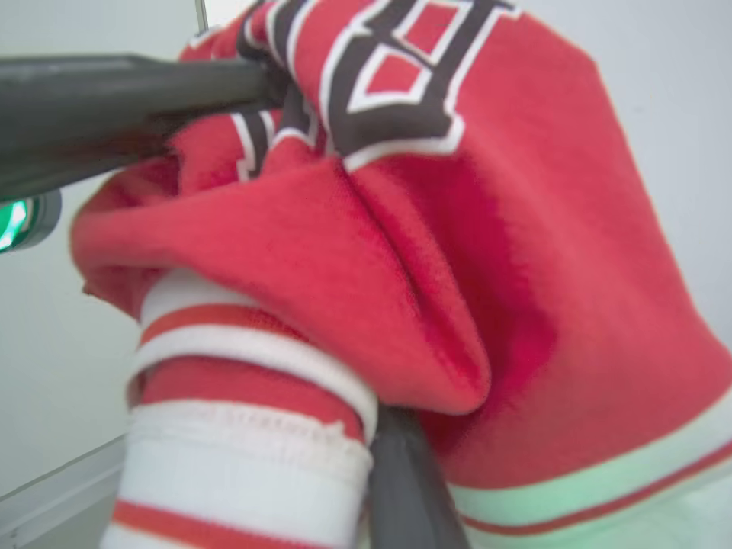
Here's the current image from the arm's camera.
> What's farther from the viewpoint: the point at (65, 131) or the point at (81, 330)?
the point at (81, 330)
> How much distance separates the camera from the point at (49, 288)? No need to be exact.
approx. 53 cm
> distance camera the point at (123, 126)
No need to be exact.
approx. 8 cm
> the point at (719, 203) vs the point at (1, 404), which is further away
the point at (1, 404)
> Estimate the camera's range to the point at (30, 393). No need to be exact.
approx. 54 cm
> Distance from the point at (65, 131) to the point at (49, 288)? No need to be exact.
approx. 63 cm
